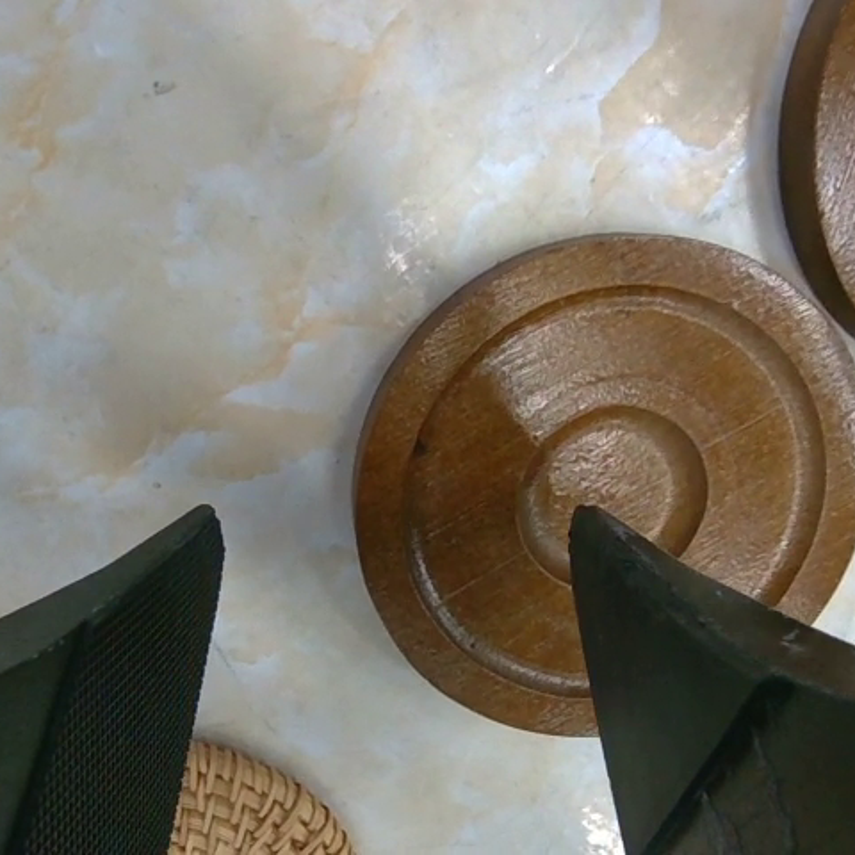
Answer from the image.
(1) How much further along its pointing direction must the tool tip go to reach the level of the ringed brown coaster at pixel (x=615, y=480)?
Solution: 1.3 cm
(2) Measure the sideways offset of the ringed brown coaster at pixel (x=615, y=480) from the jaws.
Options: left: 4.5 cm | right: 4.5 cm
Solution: right: 4.5 cm
